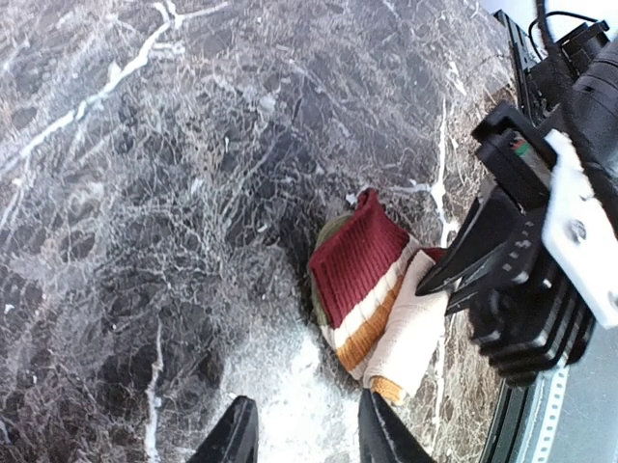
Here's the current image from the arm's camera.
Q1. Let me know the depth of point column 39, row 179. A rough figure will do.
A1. Around 0.13 metres.

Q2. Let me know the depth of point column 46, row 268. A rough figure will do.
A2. Around 0.12 metres.

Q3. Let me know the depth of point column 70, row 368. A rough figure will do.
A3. Around 0.12 metres.

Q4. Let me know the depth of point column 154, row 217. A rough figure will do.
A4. Around 0.15 metres.

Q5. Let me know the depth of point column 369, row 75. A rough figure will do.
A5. Around 0.23 metres.

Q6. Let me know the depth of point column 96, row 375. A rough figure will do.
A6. Around 0.12 metres.

